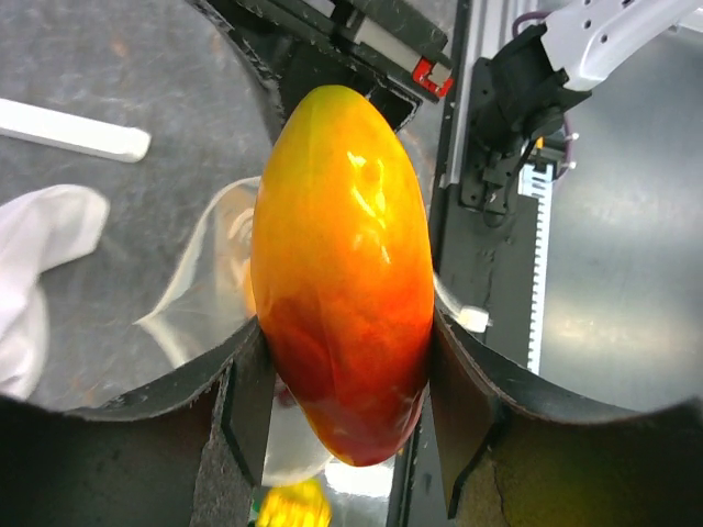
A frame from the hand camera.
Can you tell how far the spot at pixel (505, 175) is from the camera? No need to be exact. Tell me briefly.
It's 506mm away.
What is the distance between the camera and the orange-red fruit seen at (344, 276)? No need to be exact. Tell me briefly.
101mm from the camera.
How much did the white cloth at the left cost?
Can't tell from the photo.
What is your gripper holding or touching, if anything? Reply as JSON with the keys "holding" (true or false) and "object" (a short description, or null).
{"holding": true, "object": "shiny oval orange-red fruit-like object"}
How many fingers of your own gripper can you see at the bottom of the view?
Two.
